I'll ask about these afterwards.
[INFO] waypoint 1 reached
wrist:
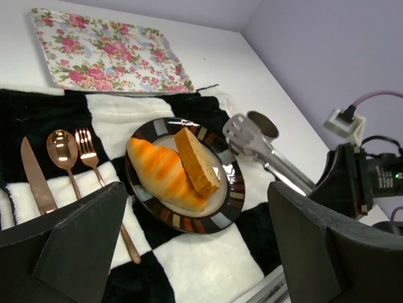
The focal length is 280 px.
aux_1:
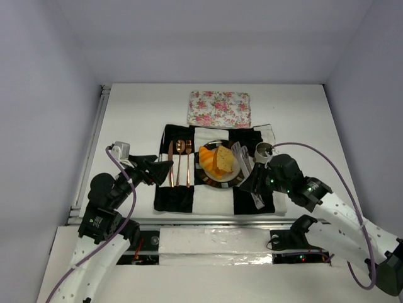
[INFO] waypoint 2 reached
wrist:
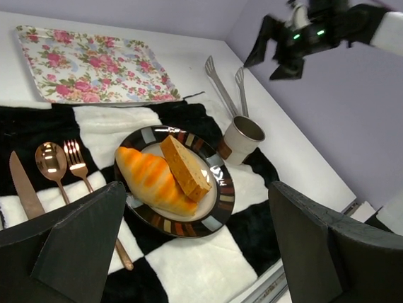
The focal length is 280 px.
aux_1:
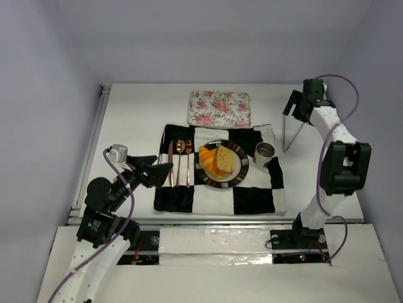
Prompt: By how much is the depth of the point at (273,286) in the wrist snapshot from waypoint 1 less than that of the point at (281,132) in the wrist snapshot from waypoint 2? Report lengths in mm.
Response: 354mm.

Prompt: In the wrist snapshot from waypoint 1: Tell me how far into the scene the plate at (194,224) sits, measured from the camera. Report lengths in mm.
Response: About 416mm.

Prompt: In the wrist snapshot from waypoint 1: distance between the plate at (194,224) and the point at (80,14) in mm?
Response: About 515mm.

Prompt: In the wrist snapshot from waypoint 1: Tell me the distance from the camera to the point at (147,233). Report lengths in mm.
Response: About 385mm.

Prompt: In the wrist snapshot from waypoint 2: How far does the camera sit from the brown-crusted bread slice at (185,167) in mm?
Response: About 420mm.

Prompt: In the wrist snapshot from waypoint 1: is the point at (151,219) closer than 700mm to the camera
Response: Yes.

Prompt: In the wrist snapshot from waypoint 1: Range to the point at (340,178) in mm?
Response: About 375mm.

